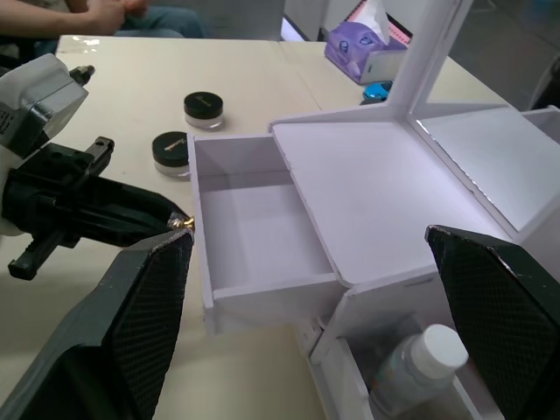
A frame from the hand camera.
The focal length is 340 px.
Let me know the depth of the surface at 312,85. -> 58.9 cm
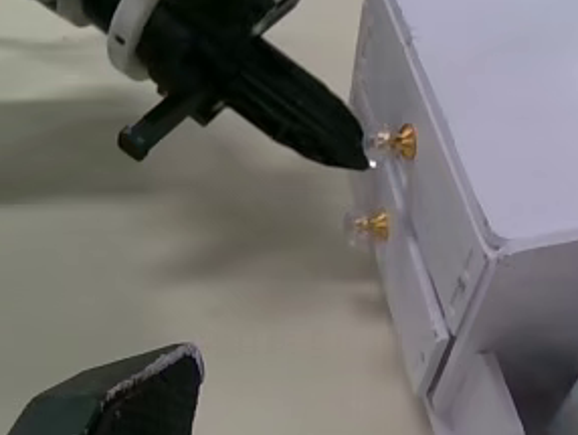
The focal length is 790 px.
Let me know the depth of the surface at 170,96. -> 34.2 cm
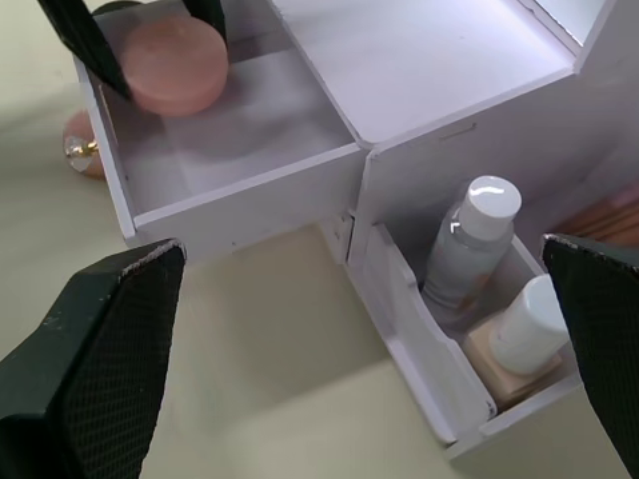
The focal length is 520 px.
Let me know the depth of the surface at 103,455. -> 6.6 cm
